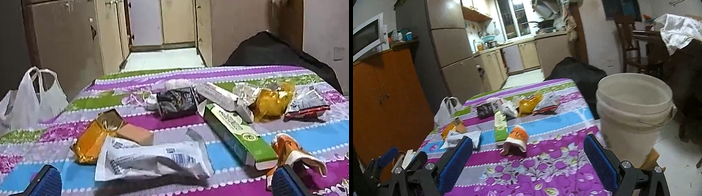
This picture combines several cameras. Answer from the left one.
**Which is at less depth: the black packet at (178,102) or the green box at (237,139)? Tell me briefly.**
The green box is nearer the lens.

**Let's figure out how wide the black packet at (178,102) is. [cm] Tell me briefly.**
5 centimetres, roughly.

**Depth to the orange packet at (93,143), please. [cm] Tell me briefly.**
36 centimetres from the camera.

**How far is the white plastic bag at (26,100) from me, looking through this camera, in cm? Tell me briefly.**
Looks like 72 centimetres.

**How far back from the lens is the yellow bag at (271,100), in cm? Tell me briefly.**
About 40 centimetres from the camera.

